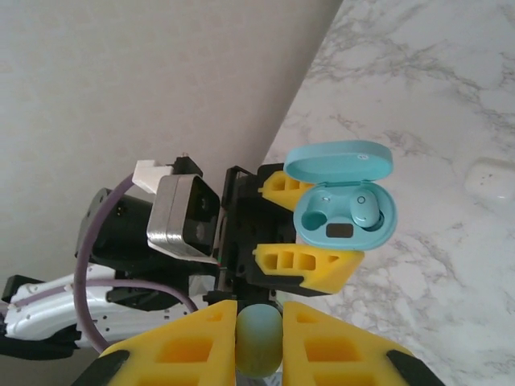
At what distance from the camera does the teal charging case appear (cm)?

The camera is 17.0 centimeters from the teal charging case.

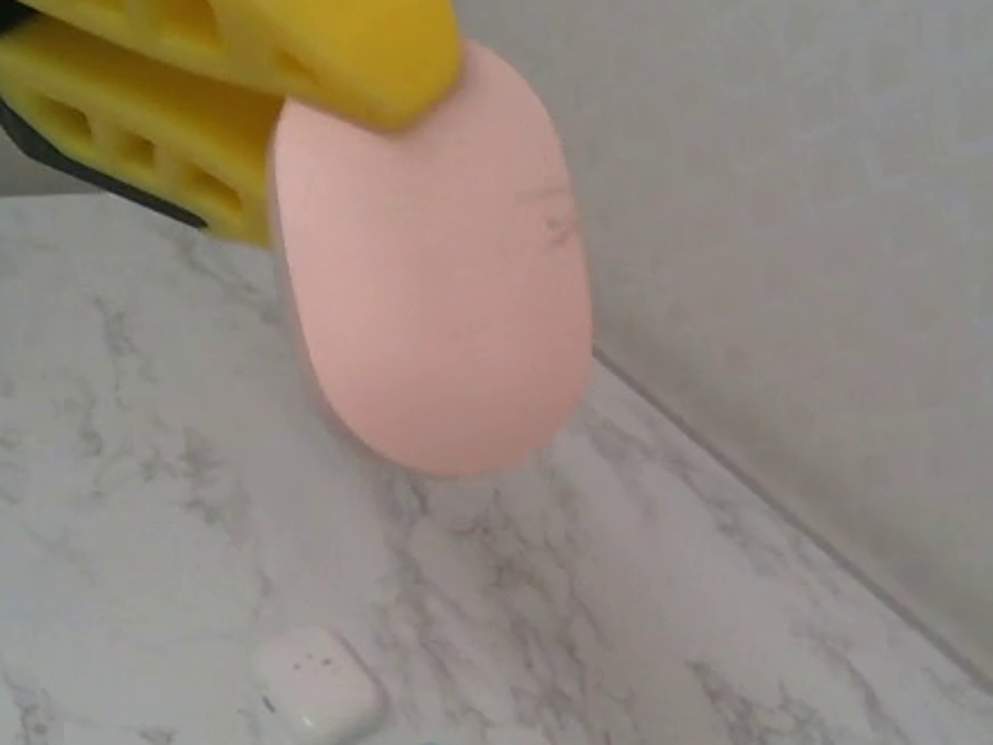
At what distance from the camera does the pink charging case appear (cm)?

The camera is 11.3 centimeters from the pink charging case.

